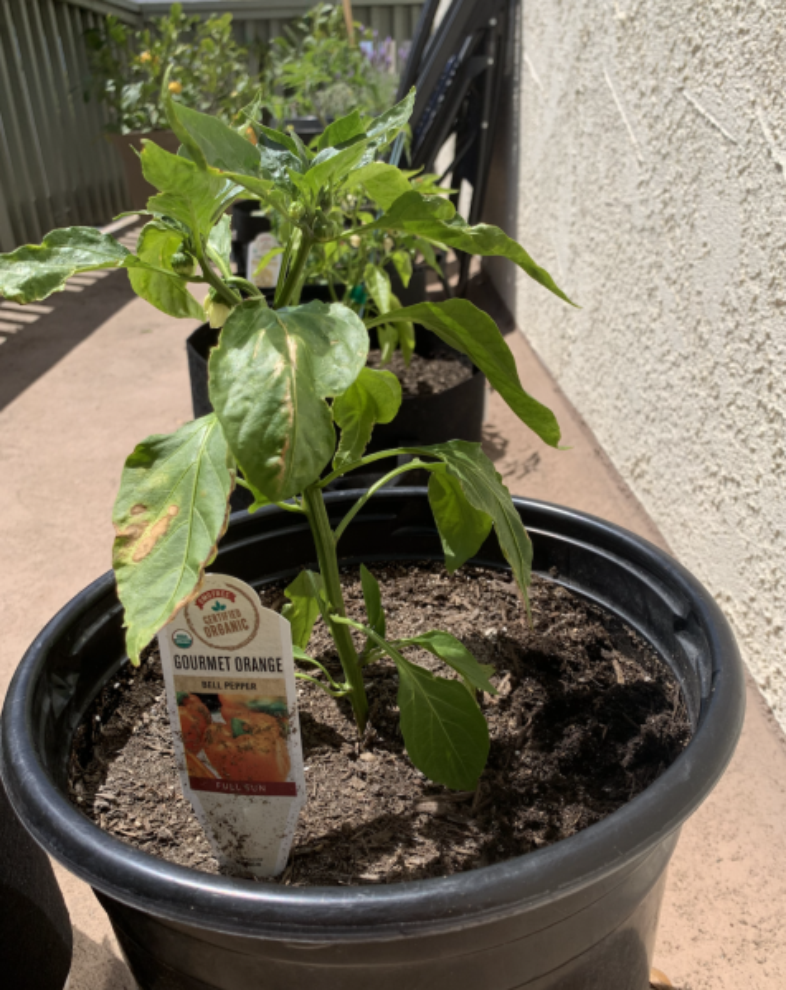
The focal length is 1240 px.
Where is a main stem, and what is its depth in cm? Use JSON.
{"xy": [336, 601], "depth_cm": 53.4}
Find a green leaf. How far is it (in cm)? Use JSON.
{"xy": [169, 523], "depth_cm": 42.8}
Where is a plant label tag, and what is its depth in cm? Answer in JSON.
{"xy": [235, 723], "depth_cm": 47.4}
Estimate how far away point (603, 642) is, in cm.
59.8
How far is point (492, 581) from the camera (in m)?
0.66
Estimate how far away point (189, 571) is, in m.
0.42
